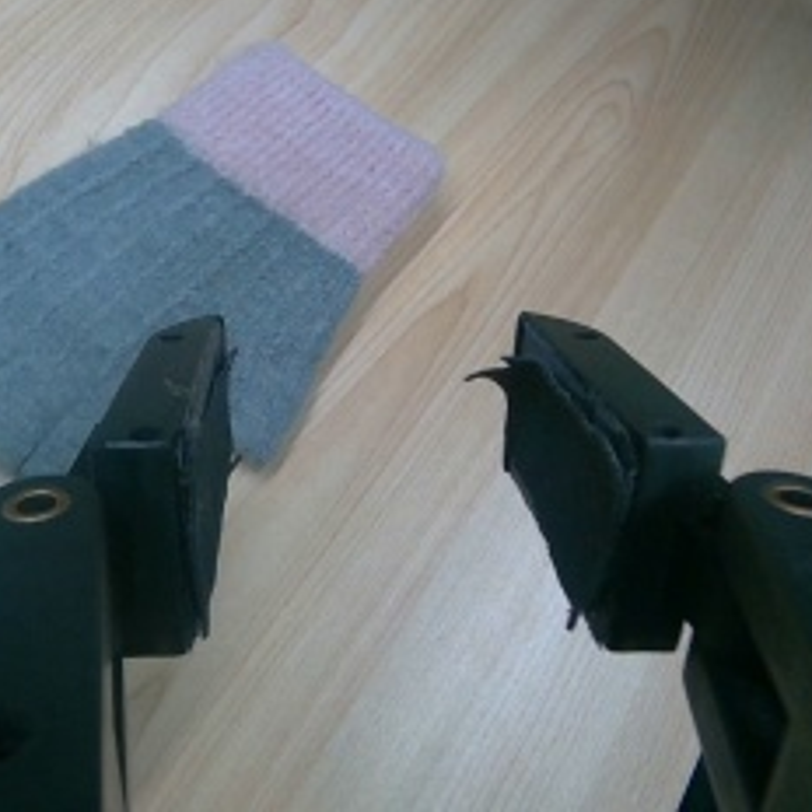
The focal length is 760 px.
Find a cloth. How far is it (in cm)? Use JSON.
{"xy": [232, 211], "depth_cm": 24.0}
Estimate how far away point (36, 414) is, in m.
0.201
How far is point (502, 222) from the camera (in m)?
0.255
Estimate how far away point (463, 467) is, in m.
0.220
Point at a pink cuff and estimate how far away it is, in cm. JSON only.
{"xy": [337, 169], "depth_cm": 25.3}
